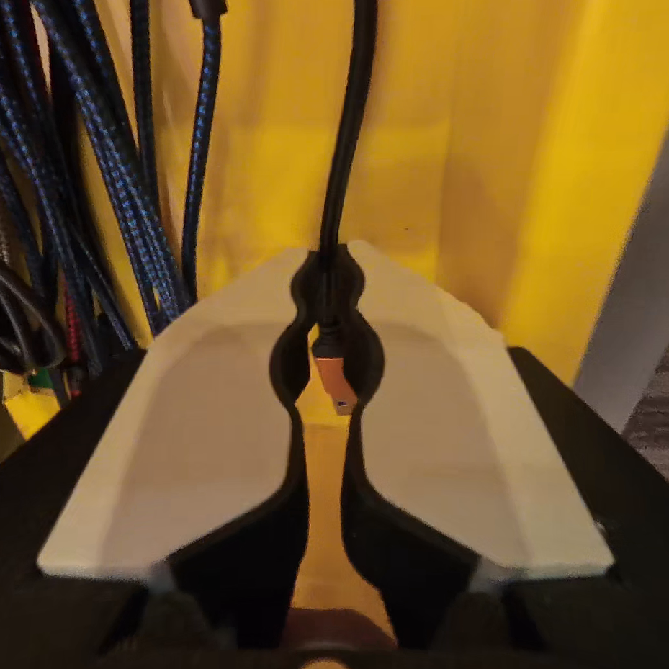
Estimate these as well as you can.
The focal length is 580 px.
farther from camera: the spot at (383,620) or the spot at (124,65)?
The spot at (383,620)
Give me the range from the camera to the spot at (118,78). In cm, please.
Around 10.8 cm
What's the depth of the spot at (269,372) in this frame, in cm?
Around 9.0 cm
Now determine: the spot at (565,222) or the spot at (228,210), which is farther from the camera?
The spot at (228,210)
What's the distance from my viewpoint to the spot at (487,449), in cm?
Around 7.8 cm
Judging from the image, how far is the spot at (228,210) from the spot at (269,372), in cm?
Around 6.4 cm
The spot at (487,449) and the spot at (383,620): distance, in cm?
Around 10.1 cm
